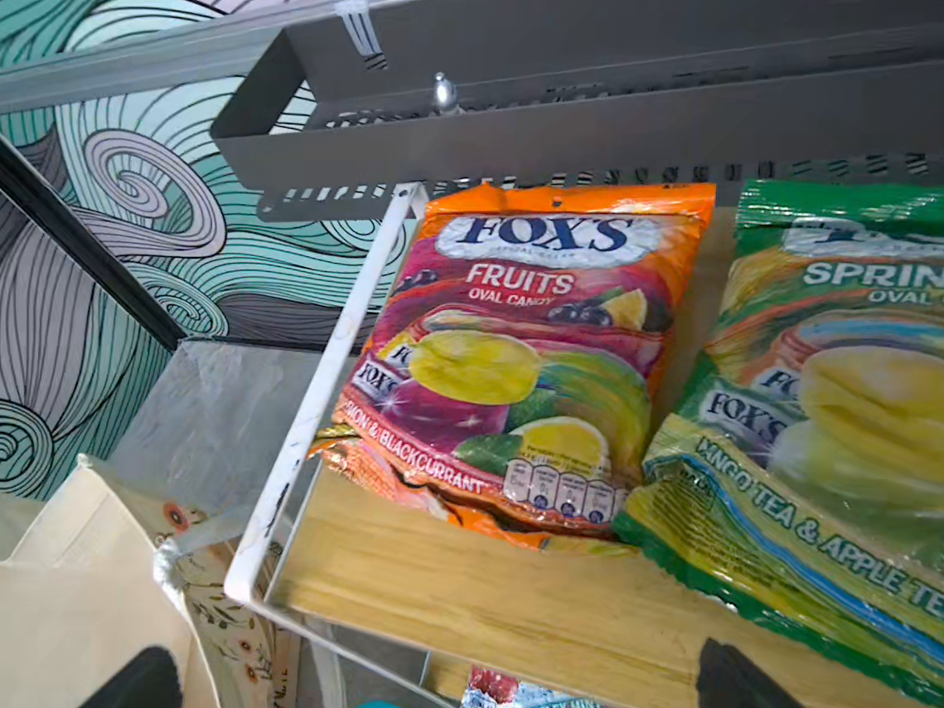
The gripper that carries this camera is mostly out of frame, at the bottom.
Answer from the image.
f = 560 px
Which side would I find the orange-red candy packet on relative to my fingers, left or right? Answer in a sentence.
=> I'd say right.
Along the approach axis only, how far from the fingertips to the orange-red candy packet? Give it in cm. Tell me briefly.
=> 11.9 centimeters in the pointing direction.
